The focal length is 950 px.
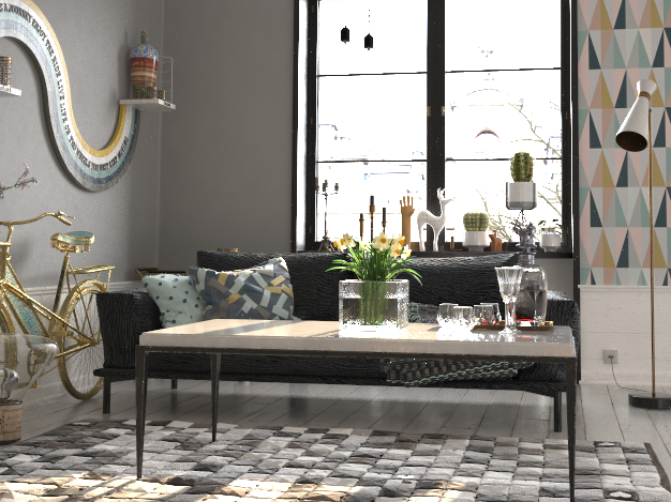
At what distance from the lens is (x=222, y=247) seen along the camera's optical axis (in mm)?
6323

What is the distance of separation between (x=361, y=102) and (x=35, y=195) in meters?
33.4

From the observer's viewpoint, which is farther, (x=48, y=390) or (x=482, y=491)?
(x=48, y=390)

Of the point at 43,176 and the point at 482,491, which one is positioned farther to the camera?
the point at 43,176

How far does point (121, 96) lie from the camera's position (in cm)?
588

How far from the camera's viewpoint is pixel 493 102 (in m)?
36.5

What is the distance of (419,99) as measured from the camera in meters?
37.2

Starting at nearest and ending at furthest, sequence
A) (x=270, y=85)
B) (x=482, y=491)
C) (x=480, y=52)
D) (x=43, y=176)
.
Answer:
(x=482, y=491) → (x=43, y=176) → (x=270, y=85) → (x=480, y=52)

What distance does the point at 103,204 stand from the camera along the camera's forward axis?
5689 millimetres

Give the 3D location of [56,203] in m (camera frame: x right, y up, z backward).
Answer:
(-1.50, 0.26, -5.17)

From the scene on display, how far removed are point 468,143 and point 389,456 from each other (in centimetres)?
3382

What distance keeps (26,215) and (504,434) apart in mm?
2609

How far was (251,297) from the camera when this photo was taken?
15.7 feet

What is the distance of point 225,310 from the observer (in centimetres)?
474

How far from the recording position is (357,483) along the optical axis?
3.22 meters

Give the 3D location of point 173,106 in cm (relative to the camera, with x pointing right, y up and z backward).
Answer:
(-102, 91, -598)

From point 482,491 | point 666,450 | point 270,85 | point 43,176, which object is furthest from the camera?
point 270,85

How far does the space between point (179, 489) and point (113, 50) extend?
339 centimetres

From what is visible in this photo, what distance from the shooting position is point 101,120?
5636 mm

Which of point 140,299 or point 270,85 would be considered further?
point 270,85

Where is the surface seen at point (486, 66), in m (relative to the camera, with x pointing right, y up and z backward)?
(5.90, 7.22, -36.55)

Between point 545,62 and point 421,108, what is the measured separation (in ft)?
16.8

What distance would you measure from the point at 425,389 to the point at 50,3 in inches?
117
